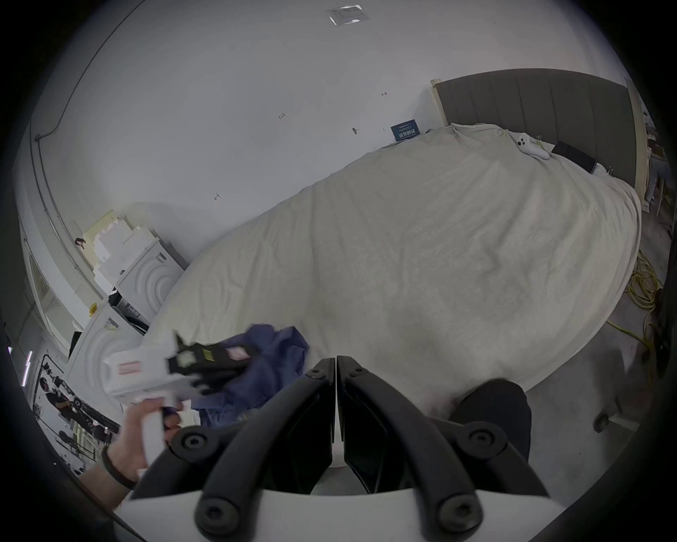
### distance from camera to the surface at (303,257)?
1: 0.284 meters
2: 0.163 meters
3: 0.494 meters
4: 0.859 meters
3

### i need the depth for the surface at (467,210)
1: 0.176 meters
2: 0.088 meters
3: 0.044 meters
4: 0.351 meters
4

### Please compute the straight-line distance between the surface at (303,257) and the surface at (396,213).
1: 0.251 meters
2: 0.508 meters
1

### Where along the depth axis is the surface at (396,213), counting from the camera?
1: 0.757 meters
2: 0.451 meters
3: 0.269 meters
2

### How far back from the lens is the surface at (315,381)?
1: 0.077 meters
2: 0.039 meters
1

### The surface at (291,136) is how far from the camera?
1: 0.560 meters
2: 0.997 meters
2

### What's the 3D distance the surface at (467,210) to the surface at (291,136)?
1: 1.081 meters
2: 0.223 meters
3: 0.639 meters
4: 0.377 meters
1

### 2 meters — is the surface at (190,132) closer than that to the camera?
1: Yes
2: No
1

